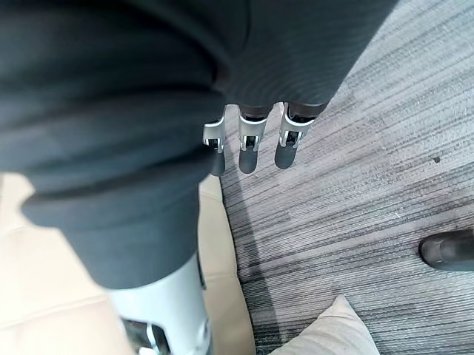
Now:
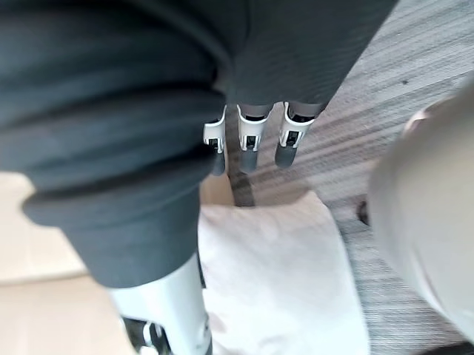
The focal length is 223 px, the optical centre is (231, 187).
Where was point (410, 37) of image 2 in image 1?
[434, 107]
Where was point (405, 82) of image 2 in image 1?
[438, 162]
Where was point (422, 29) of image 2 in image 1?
[447, 96]
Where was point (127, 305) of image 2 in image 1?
on the gripper
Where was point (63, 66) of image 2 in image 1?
on the gripper
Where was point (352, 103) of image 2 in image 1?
[374, 188]
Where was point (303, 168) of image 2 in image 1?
[325, 266]
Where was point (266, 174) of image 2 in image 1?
[281, 270]
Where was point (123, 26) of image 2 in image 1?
on the gripper
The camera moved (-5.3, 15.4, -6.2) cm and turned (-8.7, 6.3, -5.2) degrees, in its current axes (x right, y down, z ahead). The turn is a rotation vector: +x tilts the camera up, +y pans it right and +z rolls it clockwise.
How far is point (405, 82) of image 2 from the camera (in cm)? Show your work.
Same point in image 1: (438, 162)
Lens distortion: small
Corrected for the turn = (438, 162) rotated by (8.7, -6.3, 5.2) degrees = (403, 148)
Parallax in y = 148 - 82 = 66 px
Pixels from centre = 148 - 187 = -39 px
Depth = (focal length × move down - pixels from centre × move ahead) / parallax = (223 × 15.4 - (-39) × (-6.2)) / 66 = (3434.2 - 241.8) / 66 = 3192.4 / 66 = 48.4 cm
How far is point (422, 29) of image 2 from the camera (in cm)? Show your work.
Same point in image 1: (447, 96)
Lens distortion: too large to triangulate
Estimated depth ≈ 47.8 cm
